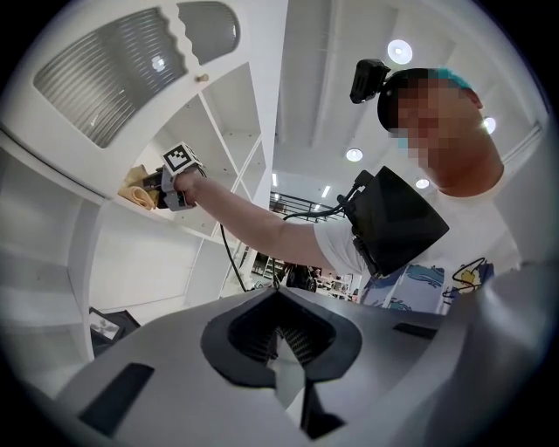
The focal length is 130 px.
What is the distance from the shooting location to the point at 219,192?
1.014 ft

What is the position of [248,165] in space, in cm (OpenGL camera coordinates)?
(-22.6, 44.8, -95.4)

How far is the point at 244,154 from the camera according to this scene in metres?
0.629

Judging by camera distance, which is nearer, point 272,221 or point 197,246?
point 272,221

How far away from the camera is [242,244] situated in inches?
60.76

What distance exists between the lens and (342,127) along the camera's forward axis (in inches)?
136.21

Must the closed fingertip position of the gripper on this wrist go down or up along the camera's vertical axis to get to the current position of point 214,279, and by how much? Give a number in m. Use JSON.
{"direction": "down", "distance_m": 0.298}

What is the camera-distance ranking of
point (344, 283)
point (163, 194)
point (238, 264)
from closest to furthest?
point (163, 194) < point (238, 264) < point (344, 283)

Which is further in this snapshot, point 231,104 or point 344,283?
point 344,283

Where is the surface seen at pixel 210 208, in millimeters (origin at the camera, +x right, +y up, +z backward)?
(-173, 39, -314)

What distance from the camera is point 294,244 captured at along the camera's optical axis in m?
0.312

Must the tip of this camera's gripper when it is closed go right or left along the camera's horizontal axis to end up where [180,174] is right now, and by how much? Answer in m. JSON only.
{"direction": "left", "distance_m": 0.248}

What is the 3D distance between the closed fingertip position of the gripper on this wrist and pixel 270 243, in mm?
216

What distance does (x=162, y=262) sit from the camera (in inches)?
20.33

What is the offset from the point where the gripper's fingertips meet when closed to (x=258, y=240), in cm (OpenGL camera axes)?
(-5.8, 1.1, -21.6)

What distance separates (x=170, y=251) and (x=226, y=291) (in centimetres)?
91.9

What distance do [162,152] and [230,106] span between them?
40.9 centimetres

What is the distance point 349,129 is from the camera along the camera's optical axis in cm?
341.9

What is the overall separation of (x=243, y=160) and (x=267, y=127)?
112.7cm

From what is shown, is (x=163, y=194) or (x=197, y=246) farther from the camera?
(x=197, y=246)

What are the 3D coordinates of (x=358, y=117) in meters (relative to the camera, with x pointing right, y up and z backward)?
(2.391, 3.159, -2.921)

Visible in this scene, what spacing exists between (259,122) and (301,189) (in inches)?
210.25

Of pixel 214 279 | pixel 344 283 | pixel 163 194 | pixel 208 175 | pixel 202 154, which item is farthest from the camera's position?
pixel 344 283

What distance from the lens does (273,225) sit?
1.058 feet

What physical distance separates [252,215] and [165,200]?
23.2cm

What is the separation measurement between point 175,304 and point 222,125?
112.6cm

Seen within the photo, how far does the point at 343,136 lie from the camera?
3709 millimetres
